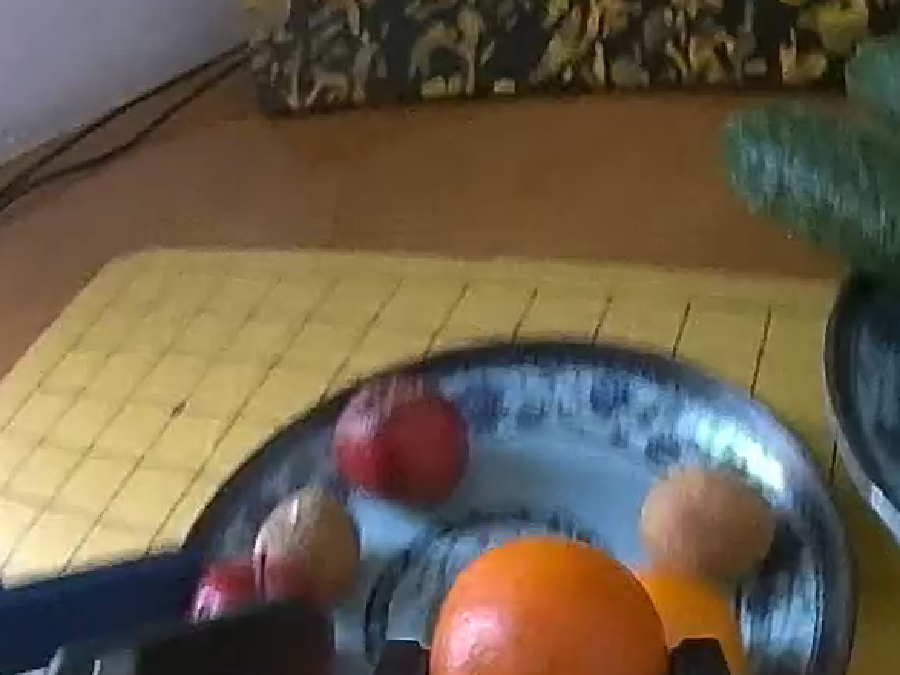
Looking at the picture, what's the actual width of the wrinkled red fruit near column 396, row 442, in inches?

1.2

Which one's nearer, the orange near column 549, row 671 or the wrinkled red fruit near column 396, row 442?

orange

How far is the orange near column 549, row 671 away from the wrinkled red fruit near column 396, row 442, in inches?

4.3

